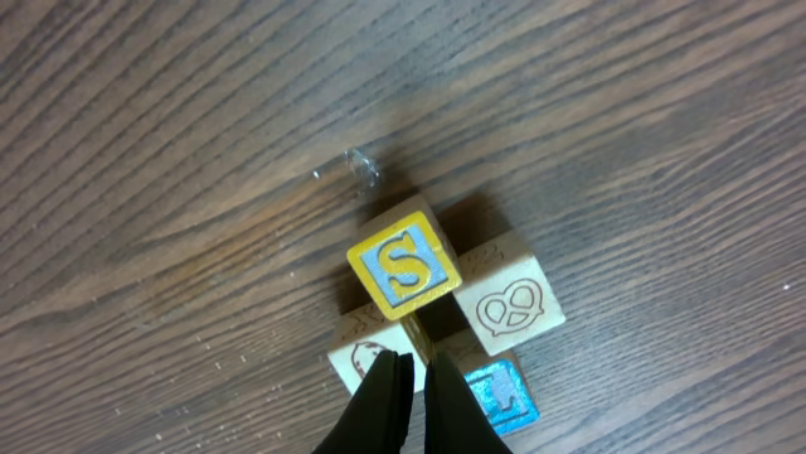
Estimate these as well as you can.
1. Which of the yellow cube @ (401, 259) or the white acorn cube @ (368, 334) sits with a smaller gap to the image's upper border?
The yellow cube
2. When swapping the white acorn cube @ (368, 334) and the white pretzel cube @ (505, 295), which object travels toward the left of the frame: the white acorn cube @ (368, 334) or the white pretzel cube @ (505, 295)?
The white pretzel cube
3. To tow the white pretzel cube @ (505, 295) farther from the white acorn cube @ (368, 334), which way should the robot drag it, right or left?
Right
